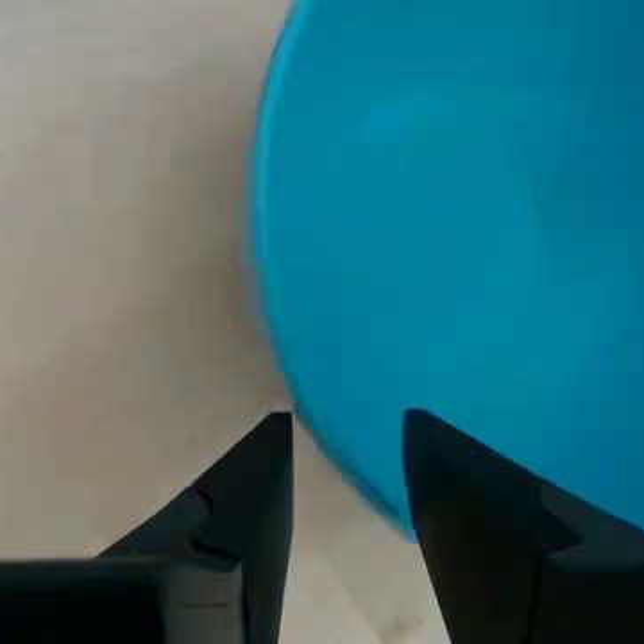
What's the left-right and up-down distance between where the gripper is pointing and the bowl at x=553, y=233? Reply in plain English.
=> Translate 7.3 centimetres right and 2.1 centimetres up.
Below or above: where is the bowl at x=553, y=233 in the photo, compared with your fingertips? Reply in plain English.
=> The bowl at x=553, y=233 appears above the fingertips in the photo.
